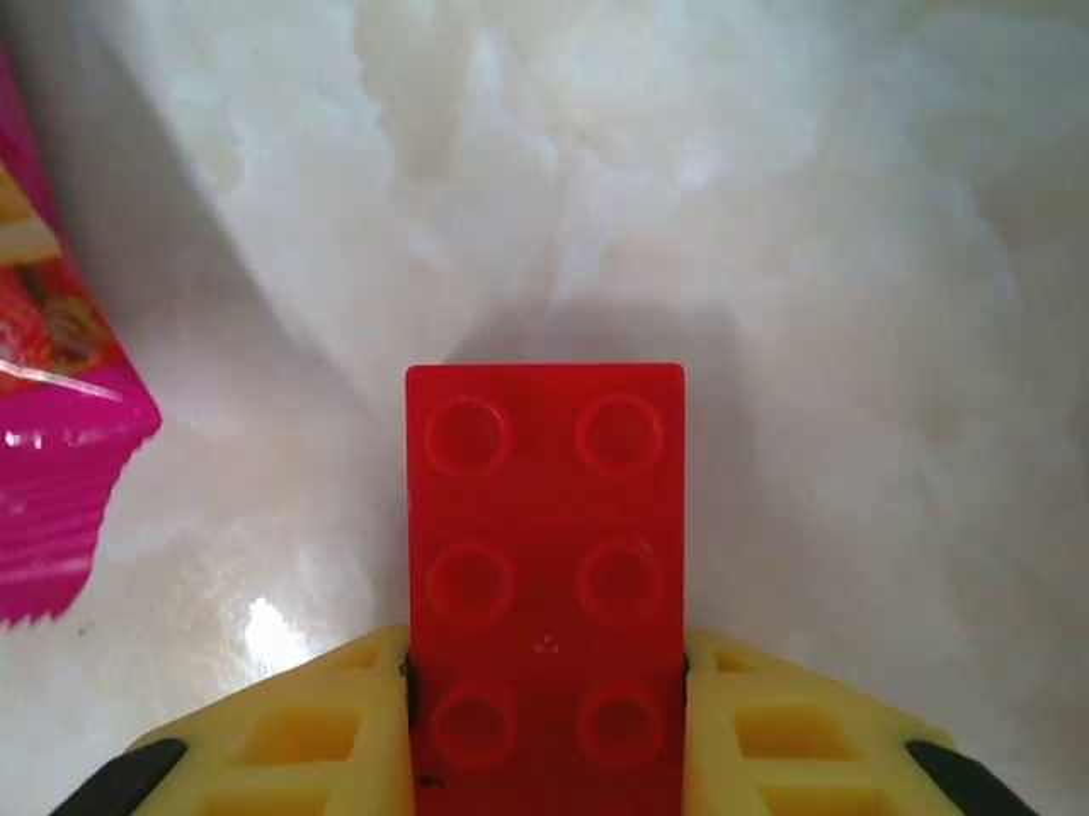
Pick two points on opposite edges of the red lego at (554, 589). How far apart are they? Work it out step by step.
True size ≈ 3.0 cm
Opposite edges: (412, 589), (683, 589)
Size in pixels = 683 - 412 = 271 px
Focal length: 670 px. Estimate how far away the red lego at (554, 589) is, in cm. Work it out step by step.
Distance = focal length · true size / size in pixels = 670 · 3.0 / 271 = 7.4 cm
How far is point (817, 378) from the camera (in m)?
0.093
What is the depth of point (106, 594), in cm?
9.8
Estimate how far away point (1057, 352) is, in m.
0.092
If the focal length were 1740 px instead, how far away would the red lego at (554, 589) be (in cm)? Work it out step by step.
Distance = focal length · true size / size in pixels = 1740 · 3.0 / 271 = 19.3 cm
